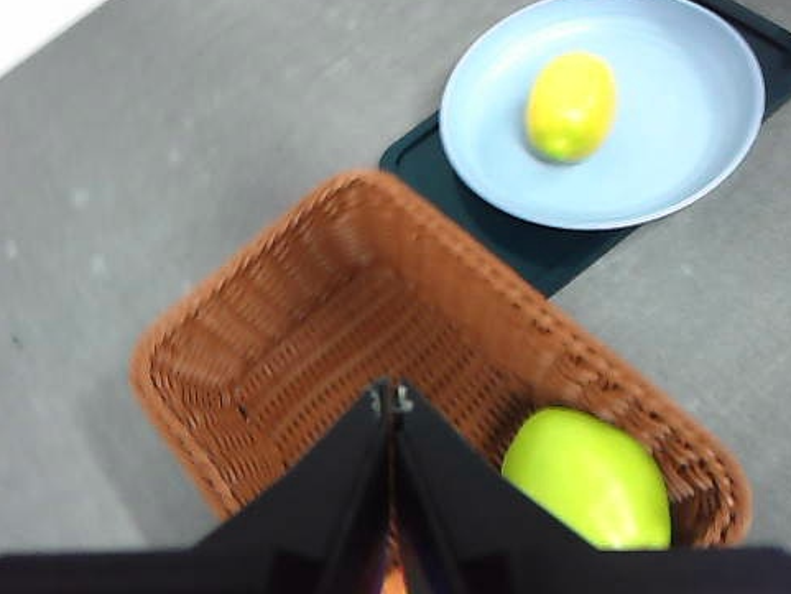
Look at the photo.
- Suppose the lemon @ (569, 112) moved straight down the image without any sideways drift. Would it end up in the left half of the frame?
- No.
- Would a gripper entering from the left border of the photo reach the green apple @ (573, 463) sooner than one entering from the right border?
- No.
- If y counts upward from the bottom of the image, does min(y of the lemon, y of the green apple) equal the y of the lemon?
- No.
- To move the lemon toward the middle of the image, do I slide it right or left?
- Left.
